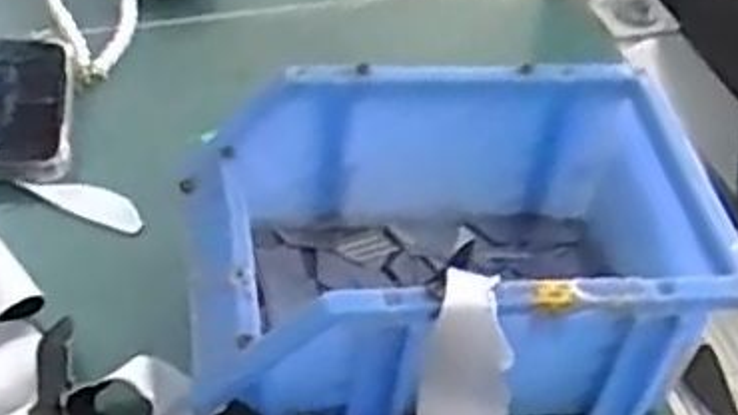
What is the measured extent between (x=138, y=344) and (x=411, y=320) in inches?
4.26

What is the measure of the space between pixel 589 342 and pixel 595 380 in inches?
0.92

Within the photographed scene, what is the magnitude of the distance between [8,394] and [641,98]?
25.9 cm

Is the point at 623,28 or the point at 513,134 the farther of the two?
the point at 623,28

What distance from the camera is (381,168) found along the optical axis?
1.482ft

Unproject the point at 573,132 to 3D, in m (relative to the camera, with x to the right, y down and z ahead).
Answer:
(0.080, -0.029, 0.455)

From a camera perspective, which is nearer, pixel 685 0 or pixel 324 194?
pixel 324 194

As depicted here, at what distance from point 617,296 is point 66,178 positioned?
23.5cm

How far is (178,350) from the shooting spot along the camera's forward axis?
38.6 cm

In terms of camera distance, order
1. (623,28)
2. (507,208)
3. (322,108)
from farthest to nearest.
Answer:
(623,28)
(507,208)
(322,108)

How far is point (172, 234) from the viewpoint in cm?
43.5

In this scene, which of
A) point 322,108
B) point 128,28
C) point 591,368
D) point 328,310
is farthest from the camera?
point 128,28

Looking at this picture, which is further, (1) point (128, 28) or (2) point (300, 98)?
(1) point (128, 28)

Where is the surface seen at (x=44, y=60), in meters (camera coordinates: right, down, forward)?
(-0.144, -0.065, 0.496)

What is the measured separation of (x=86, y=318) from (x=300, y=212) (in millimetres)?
99

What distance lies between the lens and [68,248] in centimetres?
45.2

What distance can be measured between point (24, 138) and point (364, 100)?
6.04 inches

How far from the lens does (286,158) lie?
0.44 metres

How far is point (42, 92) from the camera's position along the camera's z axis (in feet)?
1.59

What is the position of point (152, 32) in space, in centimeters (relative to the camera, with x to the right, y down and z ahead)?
(-10.7, -8.6, 55.7)

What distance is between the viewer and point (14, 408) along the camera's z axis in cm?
37.6

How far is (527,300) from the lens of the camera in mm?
352

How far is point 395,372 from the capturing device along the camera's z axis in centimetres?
36.0
